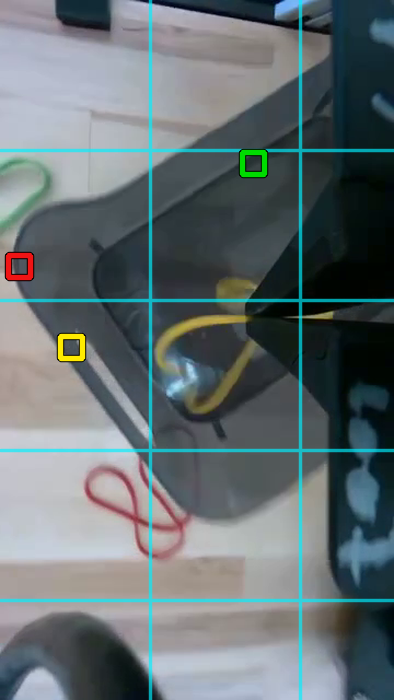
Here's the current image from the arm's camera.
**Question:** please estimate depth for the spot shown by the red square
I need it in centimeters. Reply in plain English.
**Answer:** Around 19.3 centimetres.

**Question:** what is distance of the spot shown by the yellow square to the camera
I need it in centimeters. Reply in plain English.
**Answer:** 20.3 centimetres.

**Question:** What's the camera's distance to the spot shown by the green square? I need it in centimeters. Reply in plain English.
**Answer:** Approximately 20.1 centimetres.

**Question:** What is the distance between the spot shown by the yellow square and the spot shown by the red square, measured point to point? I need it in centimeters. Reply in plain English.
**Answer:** Around 5.2 centimetres, point to point.

